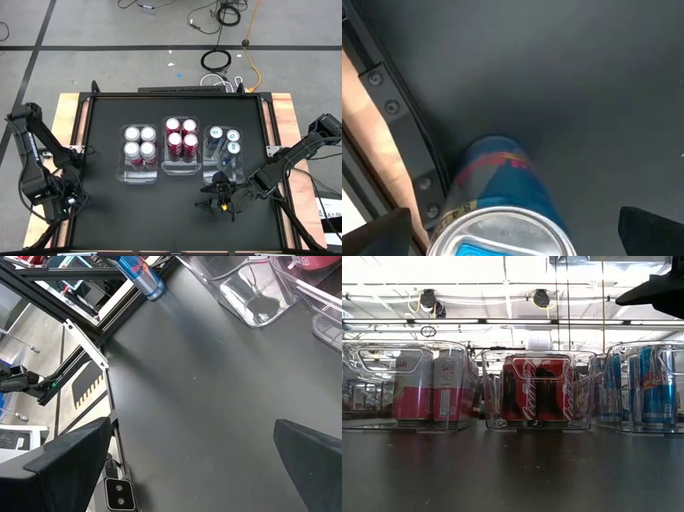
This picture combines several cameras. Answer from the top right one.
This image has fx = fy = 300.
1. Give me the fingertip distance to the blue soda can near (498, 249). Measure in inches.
0.6 inches
